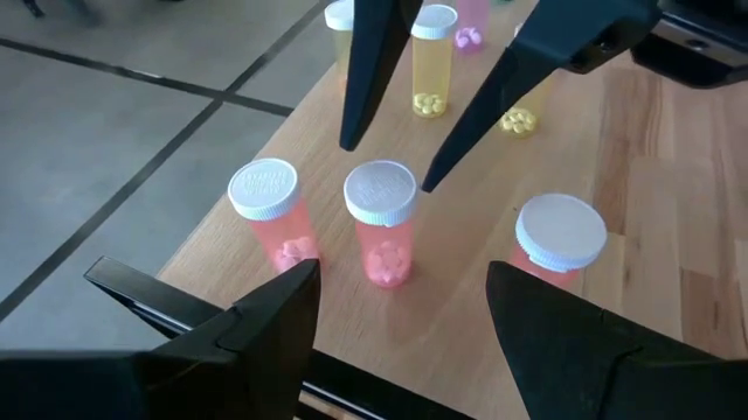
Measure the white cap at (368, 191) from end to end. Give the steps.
True size ~ 2.6 cm
Edge pixels: (343, 190), (416, 195)
Apparent size = sqrt((416 - 343)**2 + (195 - 190)**2) = 73 px
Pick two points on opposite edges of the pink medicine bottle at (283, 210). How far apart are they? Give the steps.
True size ~ 2.3 cm
Edge pixels: (250, 224), (303, 202)
Apparent size = sqrt((303 - 250)**2 + (224 - 202)**2) = 57 px
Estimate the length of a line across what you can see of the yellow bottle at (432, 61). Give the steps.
True size ~ 2.3 cm
Edge pixels: (413, 59), (450, 63)
Apparent size = sqrt((450 - 413)**2 + (63 - 59)**2) = 37 px
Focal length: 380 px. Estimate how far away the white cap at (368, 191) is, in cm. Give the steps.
Depth = focal length * true size / apparent size = 380 * 2.6 / 73 = 13.5 cm
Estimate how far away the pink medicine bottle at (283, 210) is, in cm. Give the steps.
Depth = focal length * true size / apparent size = 380 * 2.3 / 57 = 15.3 cm
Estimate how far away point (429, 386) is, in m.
0.15
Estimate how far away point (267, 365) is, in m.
0.06
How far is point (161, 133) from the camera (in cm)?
184.6
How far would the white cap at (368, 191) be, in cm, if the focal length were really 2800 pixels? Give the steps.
Depth = focal length * true size / apparent size = 2800 * 2.6 / 73 = 99.7 cm
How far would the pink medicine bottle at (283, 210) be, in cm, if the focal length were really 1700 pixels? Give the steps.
Depth = focal length * true size / apparent size = 1700 * 2.3 / 57 = 68.6 cm
